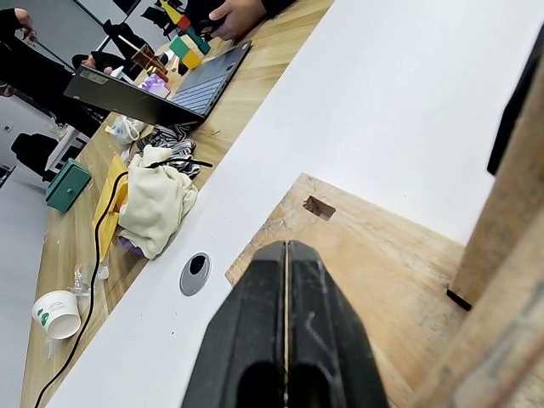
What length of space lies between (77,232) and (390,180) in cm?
71.6

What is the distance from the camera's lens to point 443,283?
128 mm

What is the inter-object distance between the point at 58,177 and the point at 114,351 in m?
0.768

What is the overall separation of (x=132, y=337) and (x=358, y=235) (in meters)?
0.278

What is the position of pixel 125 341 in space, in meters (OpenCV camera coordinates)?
(-0.176, 0.134, 0.294)

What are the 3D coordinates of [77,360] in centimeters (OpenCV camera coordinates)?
(-28.4, 19.3, 36.0)

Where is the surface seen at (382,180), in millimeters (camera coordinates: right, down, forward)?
(81, -34, 202)

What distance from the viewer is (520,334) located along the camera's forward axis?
0.218 ft

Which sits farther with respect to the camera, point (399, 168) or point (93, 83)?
point (93, 83)

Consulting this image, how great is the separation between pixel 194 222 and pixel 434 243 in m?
0.263

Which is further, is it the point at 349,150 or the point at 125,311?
the point at 125,311

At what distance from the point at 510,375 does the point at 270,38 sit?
0.588 m

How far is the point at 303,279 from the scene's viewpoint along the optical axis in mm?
70

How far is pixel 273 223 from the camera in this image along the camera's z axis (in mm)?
205

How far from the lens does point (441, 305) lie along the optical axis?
12.4 centimetres

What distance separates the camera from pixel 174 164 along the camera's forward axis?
419mm

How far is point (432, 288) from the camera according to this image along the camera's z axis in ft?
0.425

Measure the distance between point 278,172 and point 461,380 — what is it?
23.2cm

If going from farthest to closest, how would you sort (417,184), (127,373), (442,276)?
(127,373), (417,184), (442,276)

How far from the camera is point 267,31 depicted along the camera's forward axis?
52.1 cm

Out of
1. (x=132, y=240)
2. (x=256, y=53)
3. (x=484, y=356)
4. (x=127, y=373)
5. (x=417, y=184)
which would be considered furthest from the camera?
(x=256, y=53)

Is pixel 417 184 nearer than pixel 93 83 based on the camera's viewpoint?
Yes

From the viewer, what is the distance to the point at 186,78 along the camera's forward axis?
0.683 m
